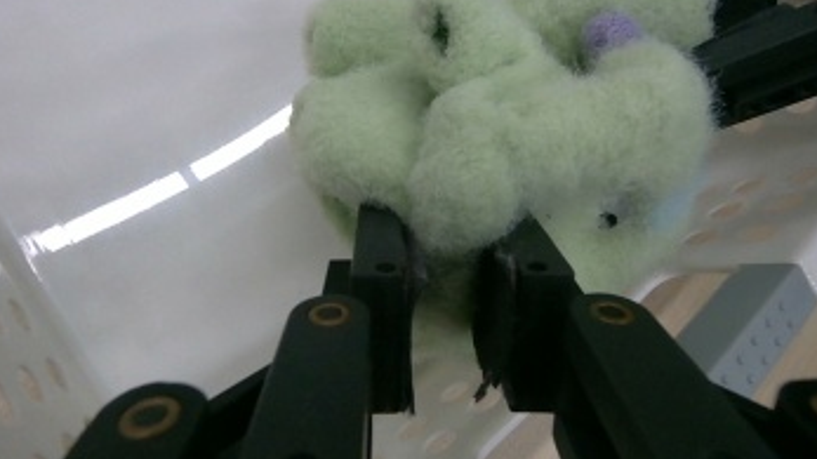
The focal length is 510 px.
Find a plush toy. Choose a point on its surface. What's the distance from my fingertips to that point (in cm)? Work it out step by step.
Where the fingertips would meet: pixel (441, 229), depth ≈ 11.4 cm
Plush toy: pixel (495, 107), depth ≈ 8.7 cm
Forward = object depth - fingertip depth = 8.7 - 11.4 = -2.7 cm
Right of the fingertips ≈ 0.7 cm
Down from the fingertips ≈ -2.3 cm
Distance = √(forward² + right² + down²) = √((-2.7)² + 0.7² + (-2.3)²) = 3.6 cm
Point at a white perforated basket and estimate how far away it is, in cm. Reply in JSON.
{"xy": [118, 238], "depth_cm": 14.2}
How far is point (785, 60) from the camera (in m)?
0.095
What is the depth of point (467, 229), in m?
0.086
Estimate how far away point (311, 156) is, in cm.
8.9
